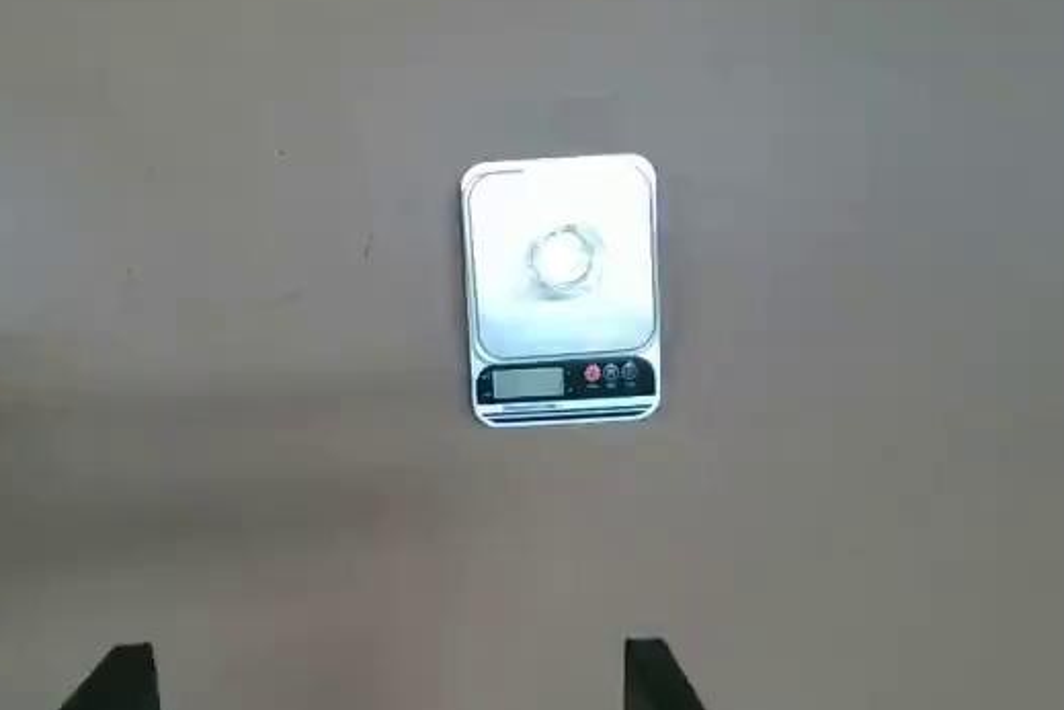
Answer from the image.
1. At what distance from the camera does the white electronic scale appear?
60.4cm
2. Estimate the physical length of the white electronic scale from the picture.
20.3cm
3. Verify: width of the white electronic scale > 6.4cm? Write 1 for yes and 0 for no.
1
